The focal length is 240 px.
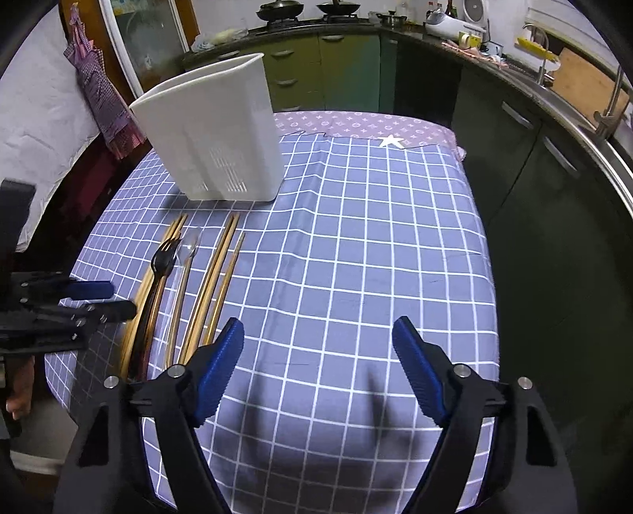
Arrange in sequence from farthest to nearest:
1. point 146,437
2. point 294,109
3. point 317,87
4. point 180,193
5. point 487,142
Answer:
point 294,109, point 317,87, point 487,142, point 180,193, point 146,437

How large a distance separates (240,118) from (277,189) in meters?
0.106

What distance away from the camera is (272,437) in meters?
0.149

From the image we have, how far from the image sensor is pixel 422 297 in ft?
0.641

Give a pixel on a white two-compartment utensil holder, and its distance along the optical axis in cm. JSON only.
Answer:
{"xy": [214, 131], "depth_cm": 18.7}

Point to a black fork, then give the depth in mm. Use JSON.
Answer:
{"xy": [162, 257], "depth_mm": 238}

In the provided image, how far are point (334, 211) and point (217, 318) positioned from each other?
158 mm

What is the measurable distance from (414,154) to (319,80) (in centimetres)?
147.0

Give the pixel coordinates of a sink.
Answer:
(582, 121)

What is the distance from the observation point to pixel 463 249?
0.699 ft

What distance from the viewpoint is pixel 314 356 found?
18.1 cm

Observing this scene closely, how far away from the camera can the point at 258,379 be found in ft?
0.573

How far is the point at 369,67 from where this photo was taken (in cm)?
121.8

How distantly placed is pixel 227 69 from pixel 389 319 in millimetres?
280

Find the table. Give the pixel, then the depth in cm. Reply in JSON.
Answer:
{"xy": [396, 237], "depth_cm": 22.9}

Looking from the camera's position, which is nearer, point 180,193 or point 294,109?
point 180,193

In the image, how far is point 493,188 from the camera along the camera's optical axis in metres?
0.606

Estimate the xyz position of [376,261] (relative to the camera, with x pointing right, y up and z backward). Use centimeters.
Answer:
(5.7, 0.0, -21.8)

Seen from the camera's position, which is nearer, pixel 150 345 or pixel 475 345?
pixel 475 345

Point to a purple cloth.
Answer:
(103, 103)

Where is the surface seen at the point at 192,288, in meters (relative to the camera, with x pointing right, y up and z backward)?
(-0.123, -0.028, -0.223)

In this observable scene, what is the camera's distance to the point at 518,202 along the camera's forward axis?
1.628ft

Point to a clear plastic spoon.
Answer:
[190,245]
